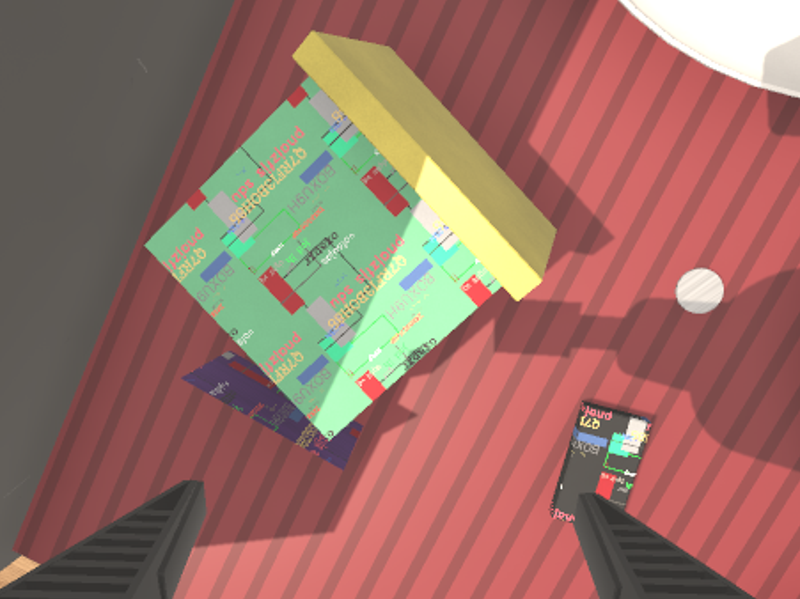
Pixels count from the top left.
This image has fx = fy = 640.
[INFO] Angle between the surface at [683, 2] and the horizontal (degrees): 22
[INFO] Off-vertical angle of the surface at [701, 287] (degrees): 90
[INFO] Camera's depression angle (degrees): 82
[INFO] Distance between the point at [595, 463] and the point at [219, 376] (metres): 0.17
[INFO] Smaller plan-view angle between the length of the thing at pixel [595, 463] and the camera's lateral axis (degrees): 76
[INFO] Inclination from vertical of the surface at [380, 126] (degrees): 74
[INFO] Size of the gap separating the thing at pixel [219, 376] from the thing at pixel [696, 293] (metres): 0.15
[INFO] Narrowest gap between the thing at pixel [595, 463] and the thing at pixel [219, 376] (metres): 0.10
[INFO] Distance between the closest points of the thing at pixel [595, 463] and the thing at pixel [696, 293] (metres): 0.05
